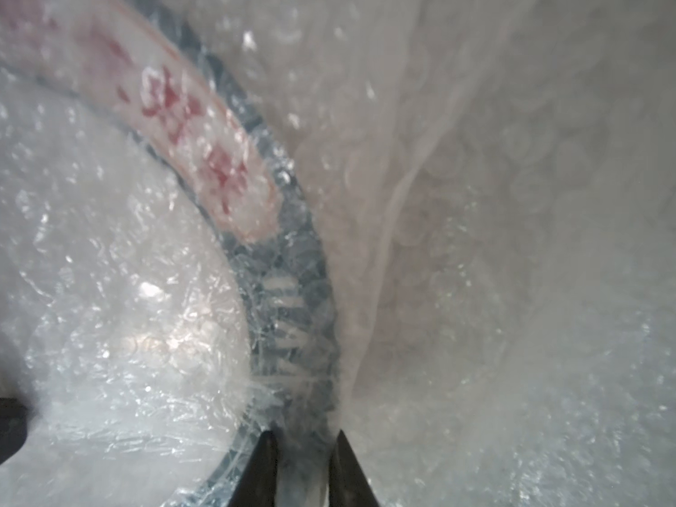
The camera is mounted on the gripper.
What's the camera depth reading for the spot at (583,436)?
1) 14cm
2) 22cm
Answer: 1) 14cm
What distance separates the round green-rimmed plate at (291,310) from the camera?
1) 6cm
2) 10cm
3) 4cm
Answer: 2) 10cm
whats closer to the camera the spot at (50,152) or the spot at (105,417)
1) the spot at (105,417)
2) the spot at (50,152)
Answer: 2) the spot at (50,152)
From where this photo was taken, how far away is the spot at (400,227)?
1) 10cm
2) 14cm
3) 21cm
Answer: 1) 10cm
